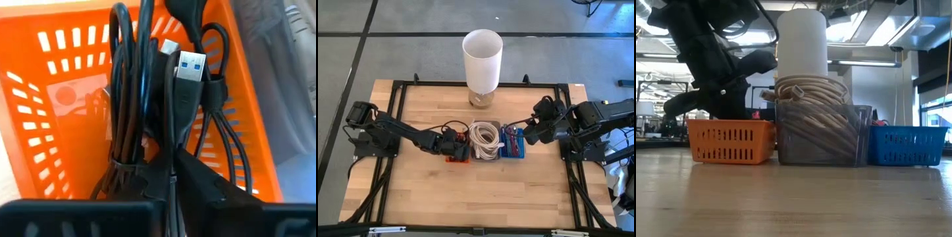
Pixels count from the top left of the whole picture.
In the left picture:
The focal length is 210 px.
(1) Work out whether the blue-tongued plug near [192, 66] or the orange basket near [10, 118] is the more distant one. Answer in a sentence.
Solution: Ranking the blue-tongued plug near [192, 66] and the orange basket near [10, 118] by depth, the farther comes out as the blue-tongued plug.
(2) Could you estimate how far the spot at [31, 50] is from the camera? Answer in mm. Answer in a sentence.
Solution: Seen from the camera, the spot at [31, 50] lies at a depth of 96 mm.
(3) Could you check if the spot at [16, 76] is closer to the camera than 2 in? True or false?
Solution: False
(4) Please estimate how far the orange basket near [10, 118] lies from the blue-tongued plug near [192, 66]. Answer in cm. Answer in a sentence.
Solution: Measured point to point, the orange basket near [10, 118] and the blue-tongued plug near [192, 66] are 7.9 cm apart.
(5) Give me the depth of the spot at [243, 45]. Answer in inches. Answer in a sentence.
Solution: The spot at [243, 45] has a depth from the camera of 4.4 in.
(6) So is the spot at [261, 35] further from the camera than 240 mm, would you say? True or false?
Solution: False
